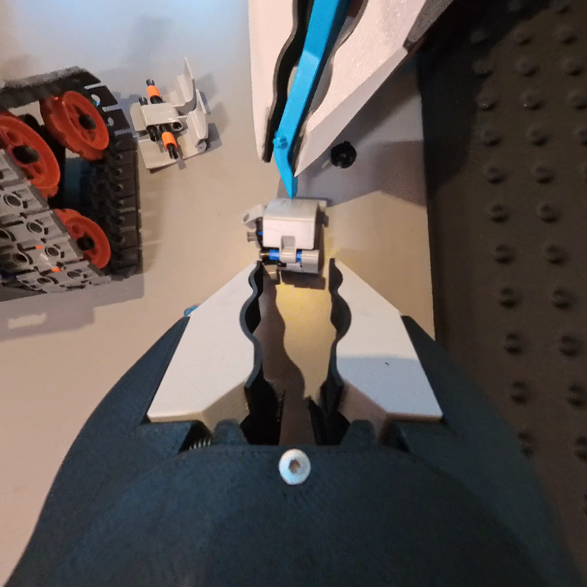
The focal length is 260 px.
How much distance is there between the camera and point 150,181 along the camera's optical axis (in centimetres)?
17.5

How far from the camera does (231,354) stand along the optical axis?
0.078 meters

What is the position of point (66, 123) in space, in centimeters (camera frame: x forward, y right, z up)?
(14.5, -12.8, 9.6)

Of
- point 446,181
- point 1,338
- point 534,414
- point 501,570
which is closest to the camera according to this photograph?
point 501,570

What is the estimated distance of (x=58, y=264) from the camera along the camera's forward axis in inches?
4.95

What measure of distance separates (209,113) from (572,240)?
22.8 cm

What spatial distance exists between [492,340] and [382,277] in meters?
0.060

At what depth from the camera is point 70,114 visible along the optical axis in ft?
0.492

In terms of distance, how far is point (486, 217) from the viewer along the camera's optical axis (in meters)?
0.130

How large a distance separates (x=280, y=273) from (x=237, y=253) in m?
0.031

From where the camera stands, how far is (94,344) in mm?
161

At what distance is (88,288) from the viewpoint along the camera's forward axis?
6.58 inches

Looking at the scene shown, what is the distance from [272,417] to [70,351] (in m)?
0.131

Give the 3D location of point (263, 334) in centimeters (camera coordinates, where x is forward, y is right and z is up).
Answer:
(15.2, -1.7, -2.4)

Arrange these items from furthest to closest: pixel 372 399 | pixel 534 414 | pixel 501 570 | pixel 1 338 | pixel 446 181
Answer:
pixel 1 338 > pixel 446 181 > pixel 534 414 > pixel 372 399 > pixel 501 570

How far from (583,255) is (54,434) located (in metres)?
0.301

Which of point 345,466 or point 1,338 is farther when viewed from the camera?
point 1,338

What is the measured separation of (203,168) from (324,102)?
0.100 m

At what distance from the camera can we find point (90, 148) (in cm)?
16.0

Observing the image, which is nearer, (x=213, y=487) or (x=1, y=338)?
(x=213, y=487)

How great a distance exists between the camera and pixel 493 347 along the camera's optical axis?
0.120 m

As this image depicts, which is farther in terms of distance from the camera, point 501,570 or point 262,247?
point 262,247

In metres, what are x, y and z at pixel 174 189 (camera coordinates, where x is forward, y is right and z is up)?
(0.173, -0.079, 0.070)
